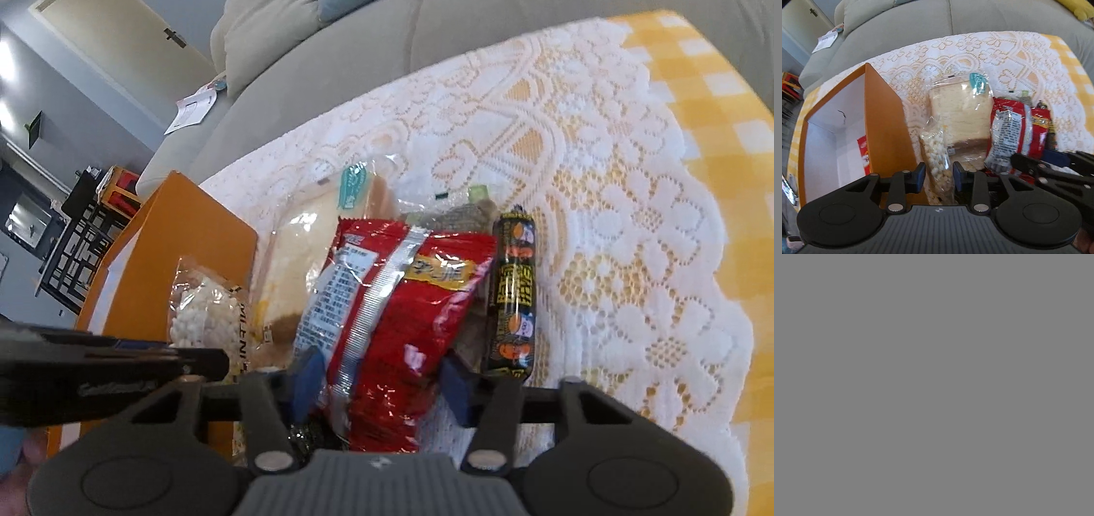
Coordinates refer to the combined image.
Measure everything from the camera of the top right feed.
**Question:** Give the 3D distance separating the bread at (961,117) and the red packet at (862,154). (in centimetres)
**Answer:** 20.6 cm

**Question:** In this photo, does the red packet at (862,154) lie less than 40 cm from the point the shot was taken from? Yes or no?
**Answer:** yes

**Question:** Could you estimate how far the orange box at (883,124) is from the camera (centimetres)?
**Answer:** 17.8 cm

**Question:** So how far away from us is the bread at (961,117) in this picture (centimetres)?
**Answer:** 21.3 cm

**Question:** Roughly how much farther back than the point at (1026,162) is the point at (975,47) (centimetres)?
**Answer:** 16.7 cm

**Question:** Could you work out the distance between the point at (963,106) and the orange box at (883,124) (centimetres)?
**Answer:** 11.9 cm

